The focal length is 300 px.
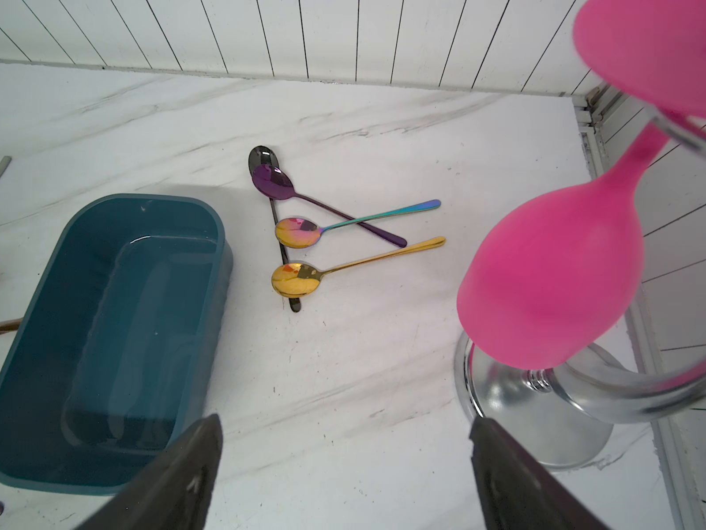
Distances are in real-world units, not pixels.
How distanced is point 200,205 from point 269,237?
8.6cm

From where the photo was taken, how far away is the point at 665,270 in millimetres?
367

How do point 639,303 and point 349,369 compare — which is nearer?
point 349,369

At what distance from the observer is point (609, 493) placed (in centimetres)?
27.8

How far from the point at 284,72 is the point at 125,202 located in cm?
31.3

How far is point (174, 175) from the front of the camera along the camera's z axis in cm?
39.3

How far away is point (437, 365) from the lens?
0.316 meters

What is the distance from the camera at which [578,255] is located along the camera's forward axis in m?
0.136

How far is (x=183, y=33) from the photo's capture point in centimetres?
43.3

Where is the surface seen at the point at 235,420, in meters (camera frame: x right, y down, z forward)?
(-0.117, 0.145, 0.292)

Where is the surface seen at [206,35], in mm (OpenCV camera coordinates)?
(-219, -319, 433)

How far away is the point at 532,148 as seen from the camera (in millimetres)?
419

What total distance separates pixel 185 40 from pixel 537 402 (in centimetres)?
63.4

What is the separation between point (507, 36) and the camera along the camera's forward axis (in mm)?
404

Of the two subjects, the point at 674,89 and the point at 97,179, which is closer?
the point at 674,89

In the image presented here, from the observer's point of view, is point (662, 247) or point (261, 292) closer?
point (261, 292)

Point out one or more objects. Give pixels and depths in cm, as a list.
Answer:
- pink goblet (552,275): 14.5 cm
- box (117,321): 31.8 cm

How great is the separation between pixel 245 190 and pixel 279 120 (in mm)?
118
